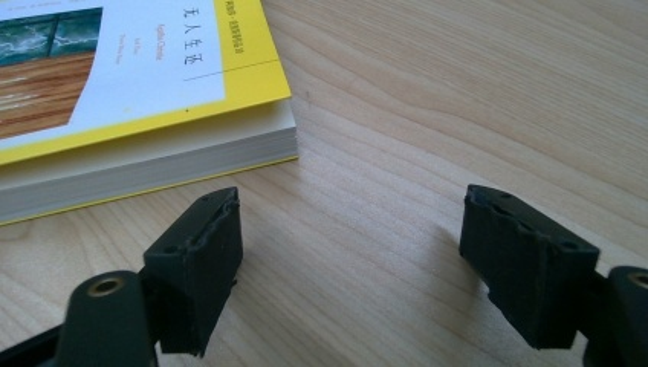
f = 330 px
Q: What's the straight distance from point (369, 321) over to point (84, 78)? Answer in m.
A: 0.126
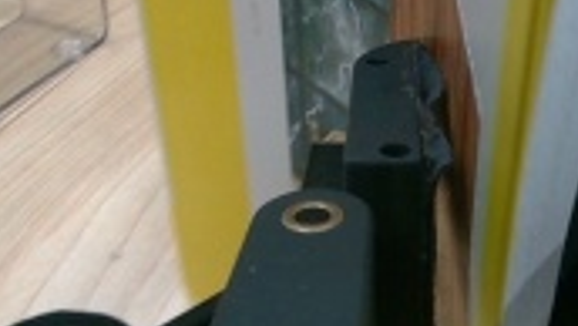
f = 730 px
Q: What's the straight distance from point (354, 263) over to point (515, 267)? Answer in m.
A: 0.020
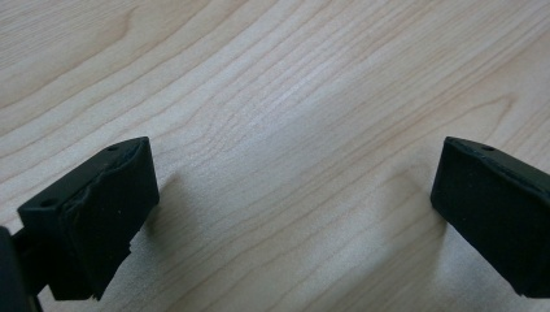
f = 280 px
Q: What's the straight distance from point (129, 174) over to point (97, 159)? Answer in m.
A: 0.008
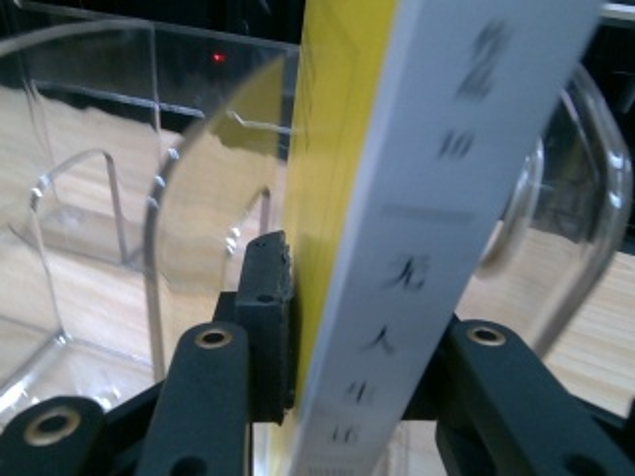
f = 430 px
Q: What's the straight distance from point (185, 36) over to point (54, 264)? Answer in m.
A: 0.144
